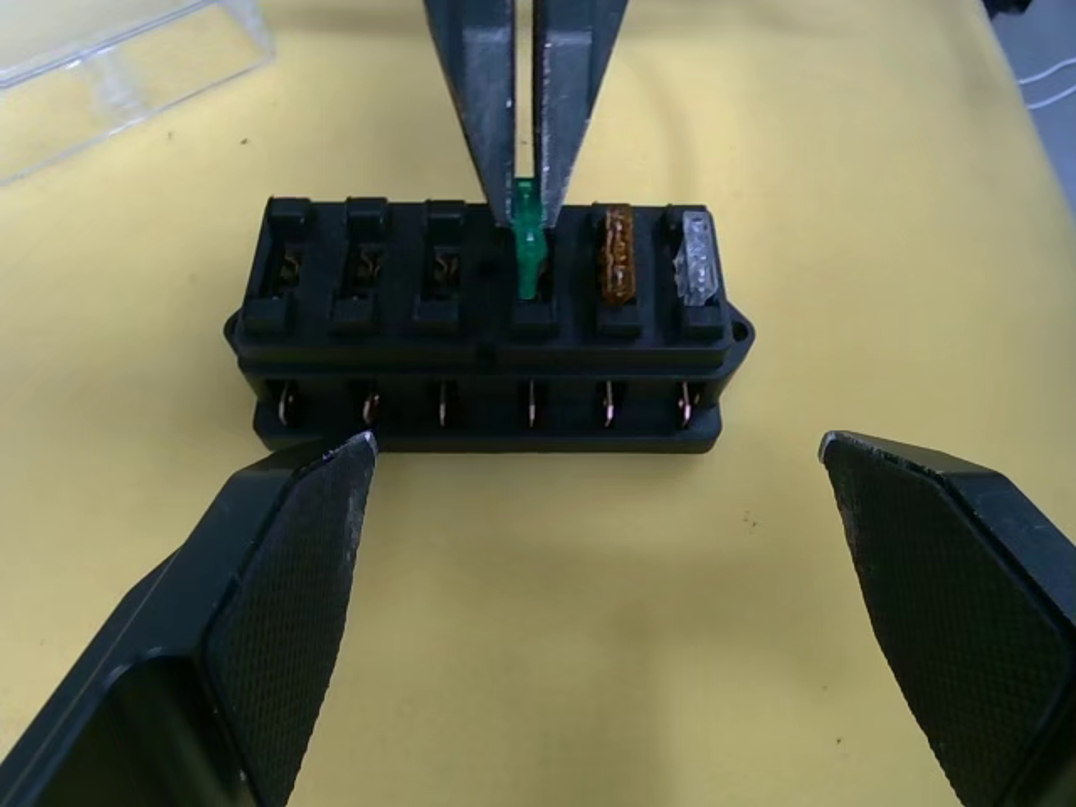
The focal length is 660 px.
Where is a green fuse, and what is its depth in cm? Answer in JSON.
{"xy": [532, 251], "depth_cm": 11.2}
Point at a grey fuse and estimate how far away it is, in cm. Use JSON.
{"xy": [696, 259], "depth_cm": 12.1}
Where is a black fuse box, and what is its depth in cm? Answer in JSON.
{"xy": [382, 320], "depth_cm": 11.7}
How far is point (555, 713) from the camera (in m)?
0.115
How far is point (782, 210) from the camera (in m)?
0.172
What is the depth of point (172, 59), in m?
0.196
